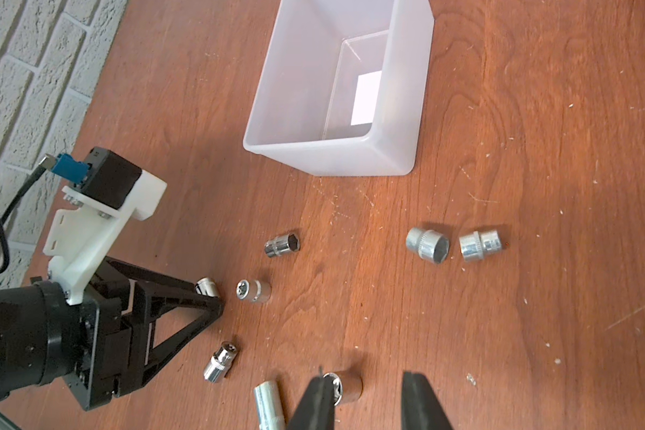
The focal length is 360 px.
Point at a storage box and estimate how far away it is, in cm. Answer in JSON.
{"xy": [339, 98], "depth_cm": 32.3}
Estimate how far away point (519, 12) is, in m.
0.262
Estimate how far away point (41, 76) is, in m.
0.666
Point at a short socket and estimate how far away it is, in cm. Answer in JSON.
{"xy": [425, 242], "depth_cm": 22.5}
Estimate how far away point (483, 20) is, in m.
0.275
